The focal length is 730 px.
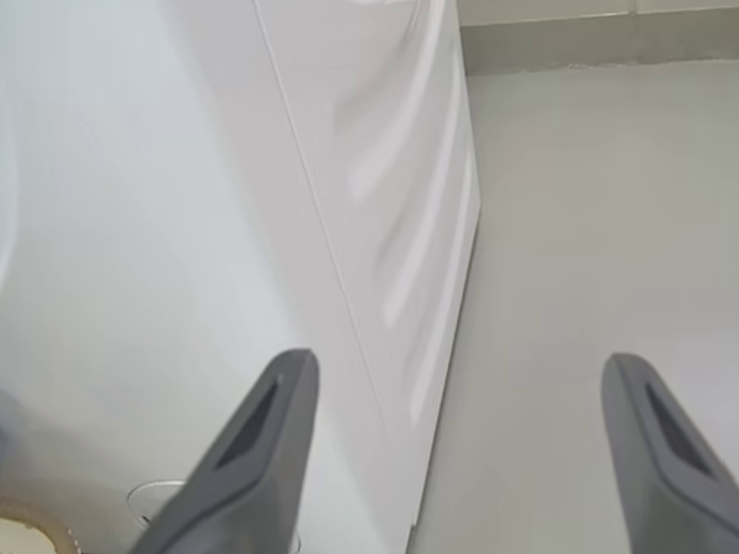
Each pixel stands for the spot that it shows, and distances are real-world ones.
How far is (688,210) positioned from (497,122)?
0.248 m

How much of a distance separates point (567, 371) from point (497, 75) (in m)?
0.463

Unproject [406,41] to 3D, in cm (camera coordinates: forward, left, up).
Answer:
(40.4, -2.1, 13.2)

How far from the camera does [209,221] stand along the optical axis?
0.811ft

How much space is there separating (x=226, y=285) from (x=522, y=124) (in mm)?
573

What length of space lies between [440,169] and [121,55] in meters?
0.306

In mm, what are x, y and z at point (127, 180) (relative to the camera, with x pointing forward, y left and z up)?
(243, 78, 32)

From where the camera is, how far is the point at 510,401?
51.2cm

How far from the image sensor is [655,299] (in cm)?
55.1

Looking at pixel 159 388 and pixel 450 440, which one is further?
pixel 450 440

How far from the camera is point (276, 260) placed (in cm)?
25.9

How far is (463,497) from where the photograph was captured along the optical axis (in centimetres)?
46.7

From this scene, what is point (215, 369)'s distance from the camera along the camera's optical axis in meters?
0.303

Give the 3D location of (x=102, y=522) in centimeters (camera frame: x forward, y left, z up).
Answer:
(42.5, 14.9, -13.8)

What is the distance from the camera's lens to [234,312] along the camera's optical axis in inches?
10.88

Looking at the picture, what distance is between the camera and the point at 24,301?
29.8cm

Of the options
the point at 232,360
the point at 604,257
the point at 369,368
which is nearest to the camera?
the point at 232,360

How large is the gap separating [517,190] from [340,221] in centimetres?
40.8

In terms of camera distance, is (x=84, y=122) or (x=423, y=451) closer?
(x=84, y=122)

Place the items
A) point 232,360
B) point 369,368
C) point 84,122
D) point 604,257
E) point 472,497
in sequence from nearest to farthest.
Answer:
point 84,122 < point 232,360 < point 369,368 < point 472,497 < point 604,257

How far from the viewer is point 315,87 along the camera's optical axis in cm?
28.7

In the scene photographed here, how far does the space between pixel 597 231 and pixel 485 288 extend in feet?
0.386

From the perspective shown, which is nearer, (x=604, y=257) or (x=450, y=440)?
(x=450, y=440)
